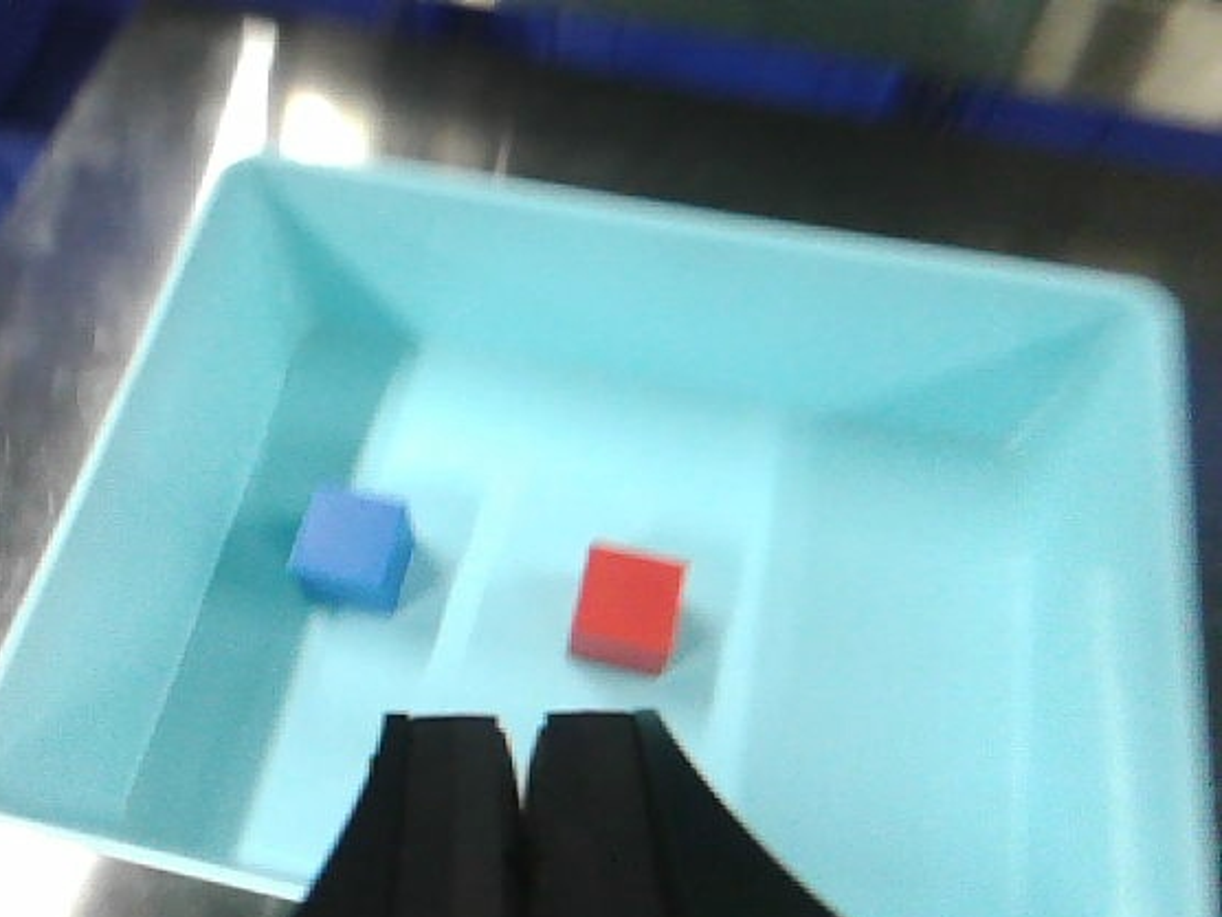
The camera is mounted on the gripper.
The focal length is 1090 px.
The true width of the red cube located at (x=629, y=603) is 3 centimeters.
